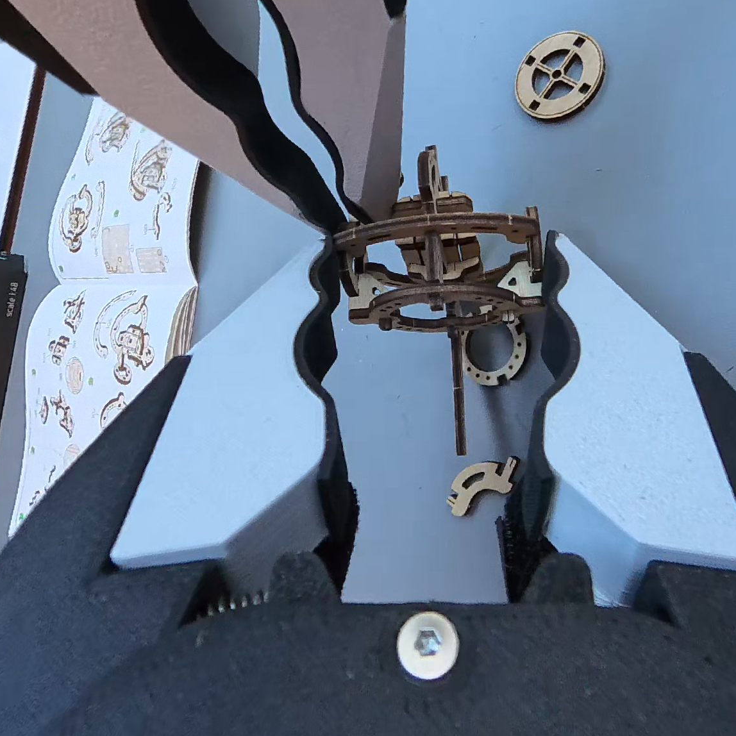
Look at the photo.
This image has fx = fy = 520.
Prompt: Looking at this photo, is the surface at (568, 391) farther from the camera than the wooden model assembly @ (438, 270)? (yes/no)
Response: No

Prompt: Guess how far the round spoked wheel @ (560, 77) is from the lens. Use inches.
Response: 5.7 inches

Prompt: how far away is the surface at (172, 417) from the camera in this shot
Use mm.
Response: 88 millimeters

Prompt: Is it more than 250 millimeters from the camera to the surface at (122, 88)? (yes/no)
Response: No

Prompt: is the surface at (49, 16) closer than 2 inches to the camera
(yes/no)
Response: No

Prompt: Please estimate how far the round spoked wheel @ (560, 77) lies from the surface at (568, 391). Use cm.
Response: 12.1 centimeters

